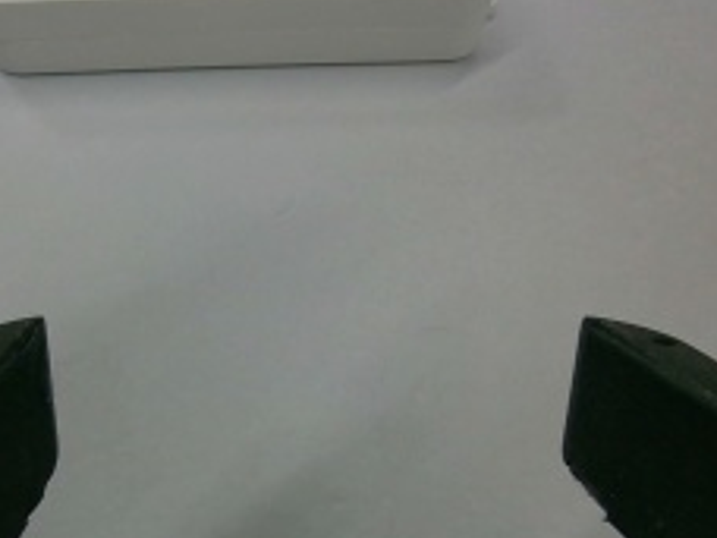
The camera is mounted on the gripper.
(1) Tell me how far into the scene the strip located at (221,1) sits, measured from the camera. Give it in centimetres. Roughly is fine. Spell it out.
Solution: twenty-one centimetres
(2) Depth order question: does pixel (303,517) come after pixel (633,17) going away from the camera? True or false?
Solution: false
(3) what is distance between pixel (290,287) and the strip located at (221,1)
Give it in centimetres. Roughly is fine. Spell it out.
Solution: nine centimetres
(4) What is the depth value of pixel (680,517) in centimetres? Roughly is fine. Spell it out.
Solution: eight centimetres
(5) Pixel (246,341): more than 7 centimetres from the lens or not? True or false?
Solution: true
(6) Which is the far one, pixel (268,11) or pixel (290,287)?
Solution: pixel (268,11)
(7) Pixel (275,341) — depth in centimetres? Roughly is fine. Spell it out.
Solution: seventeen centimetres
